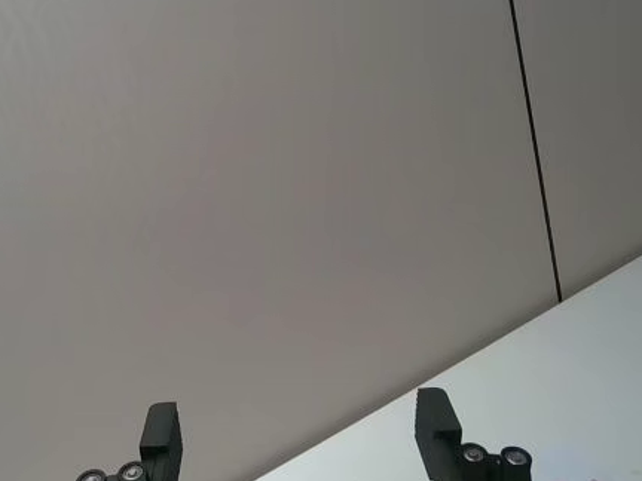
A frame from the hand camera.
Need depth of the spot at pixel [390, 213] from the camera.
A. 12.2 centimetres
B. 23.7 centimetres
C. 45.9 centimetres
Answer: C
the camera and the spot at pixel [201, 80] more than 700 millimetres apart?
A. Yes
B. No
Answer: B
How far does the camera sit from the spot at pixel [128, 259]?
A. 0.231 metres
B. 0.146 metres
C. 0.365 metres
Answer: C
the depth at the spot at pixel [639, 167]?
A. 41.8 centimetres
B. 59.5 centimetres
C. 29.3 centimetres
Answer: B
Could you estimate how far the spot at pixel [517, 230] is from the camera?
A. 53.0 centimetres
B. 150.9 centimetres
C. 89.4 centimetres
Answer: A
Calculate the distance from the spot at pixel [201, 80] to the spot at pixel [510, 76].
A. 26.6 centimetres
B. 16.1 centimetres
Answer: A
